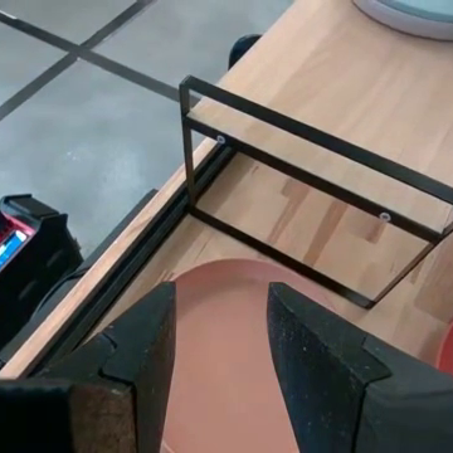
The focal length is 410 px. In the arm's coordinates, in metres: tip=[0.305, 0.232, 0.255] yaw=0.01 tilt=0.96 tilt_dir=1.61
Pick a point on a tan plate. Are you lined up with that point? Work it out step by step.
Tan plate: pixel (228, 415)
Where the gripper would land if it went straight down: (221, 442)
Error right in the image ≈ 0.006 m
Error up in the image ≈ 0.020 m
Image right, in the arm's axes = (cos(yaw), sin(yaw)) = (cos(0.01), sin(0.01)) = (1.000, 0.010)
Image up, in the arm's axes = (-sin(yaw), cos(yaw)) = (-0.010, 1.000)
Move = error right × image right + error up × image up = 0.006 × (1.000, 0.010) + 0.020 × (-0.010, 1.000) = (0.006, 0.020) m
New position = tip + move = (0.305, 0.232) + (0.006, 0.020) = (0.311, 0.252) m
Distance to move = √(0.006² + 0.020²) = 0.021 m
Lined up (within 0.02 m)? 0.021 ≥ 0.02, so no
